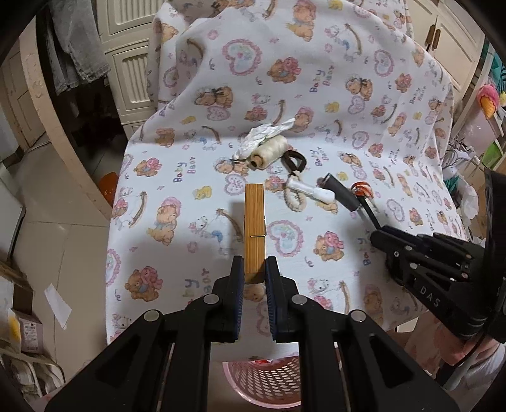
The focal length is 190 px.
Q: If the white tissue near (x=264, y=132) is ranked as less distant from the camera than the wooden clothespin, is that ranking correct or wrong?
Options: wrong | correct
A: wrong
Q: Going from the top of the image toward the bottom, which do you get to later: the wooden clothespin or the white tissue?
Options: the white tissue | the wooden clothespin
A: the wooden clothespin
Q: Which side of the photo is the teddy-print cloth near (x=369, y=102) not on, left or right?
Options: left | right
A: left
